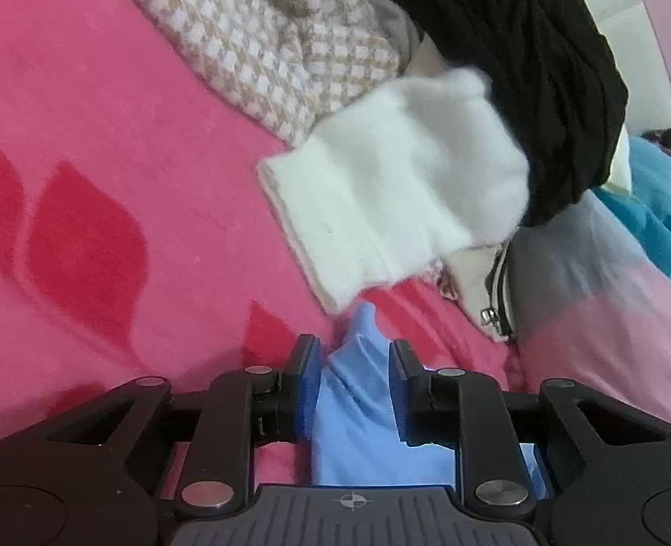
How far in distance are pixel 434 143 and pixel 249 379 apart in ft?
0.758

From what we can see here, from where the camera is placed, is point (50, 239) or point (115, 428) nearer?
point (115, 428)

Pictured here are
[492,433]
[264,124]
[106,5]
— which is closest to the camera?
[492,433]

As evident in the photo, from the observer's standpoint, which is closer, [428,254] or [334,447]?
[334,447]

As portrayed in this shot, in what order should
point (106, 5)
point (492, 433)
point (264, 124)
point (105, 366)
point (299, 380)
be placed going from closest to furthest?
point (492, 433)
point (299, 380)
point (105, 366)
point (106, 5)
point (264, 124)

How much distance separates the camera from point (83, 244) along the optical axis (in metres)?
0.139

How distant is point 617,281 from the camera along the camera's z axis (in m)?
0.382

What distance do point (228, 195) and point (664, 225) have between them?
1.514 ft

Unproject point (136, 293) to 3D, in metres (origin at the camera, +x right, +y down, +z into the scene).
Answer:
(-0.064, 0.007, 0.152)

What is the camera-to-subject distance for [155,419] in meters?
0.084

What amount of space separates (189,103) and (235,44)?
0.042 m

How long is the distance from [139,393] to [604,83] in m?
0.370

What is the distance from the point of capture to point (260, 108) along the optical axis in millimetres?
230

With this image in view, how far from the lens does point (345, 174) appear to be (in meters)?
0.272

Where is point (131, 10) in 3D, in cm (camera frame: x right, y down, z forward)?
(-8.8, -10.9, 17.7)

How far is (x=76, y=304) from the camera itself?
132mm

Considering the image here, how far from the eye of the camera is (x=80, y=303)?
133mm

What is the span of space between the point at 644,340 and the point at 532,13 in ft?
0.877

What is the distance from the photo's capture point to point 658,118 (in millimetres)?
1023

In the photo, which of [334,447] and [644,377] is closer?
[334,447]

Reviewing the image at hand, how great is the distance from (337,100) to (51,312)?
19.8 cm

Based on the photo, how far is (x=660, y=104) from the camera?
3.278 ft

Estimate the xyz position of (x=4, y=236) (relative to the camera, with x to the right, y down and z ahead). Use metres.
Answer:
(-0.092, -0.008, 0.116)
